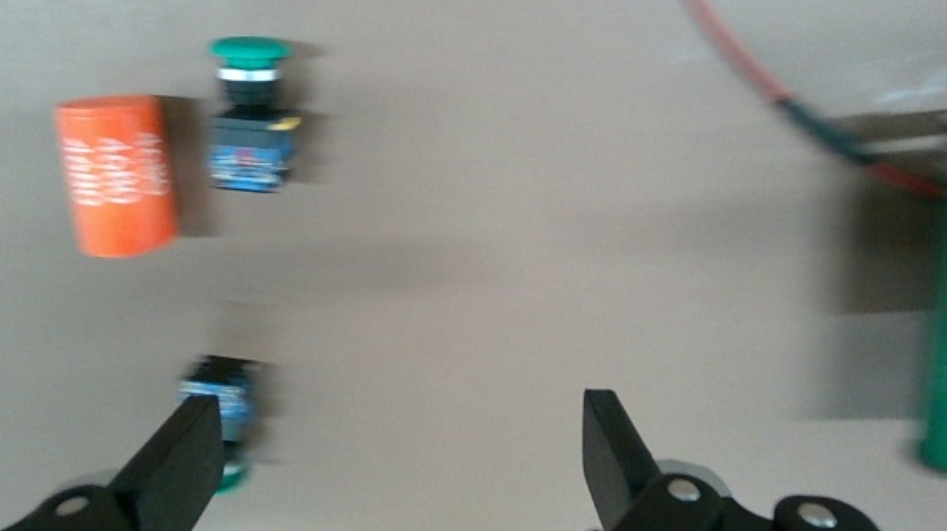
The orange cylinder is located 22.7 cm from the end effector's fingertips.
